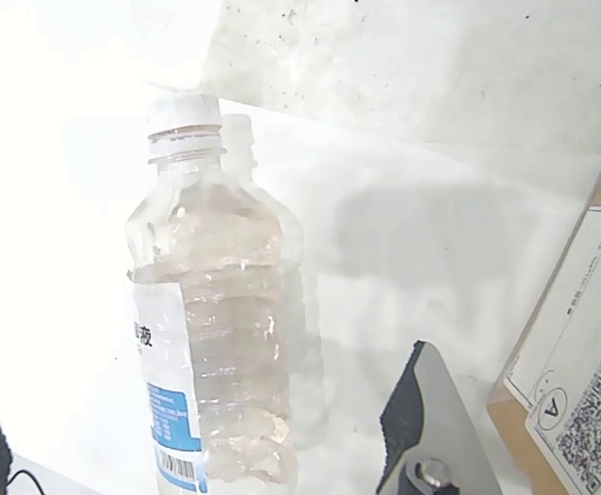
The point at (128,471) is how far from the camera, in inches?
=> roughly 10 in
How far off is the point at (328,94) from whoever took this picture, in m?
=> roughly 0.20 m
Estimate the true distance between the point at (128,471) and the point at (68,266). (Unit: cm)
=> roughly 13 cm
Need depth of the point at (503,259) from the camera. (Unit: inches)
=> roughly 8 in
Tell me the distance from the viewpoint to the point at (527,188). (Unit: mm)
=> roughly 204 mm
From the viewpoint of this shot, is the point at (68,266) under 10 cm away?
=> nope
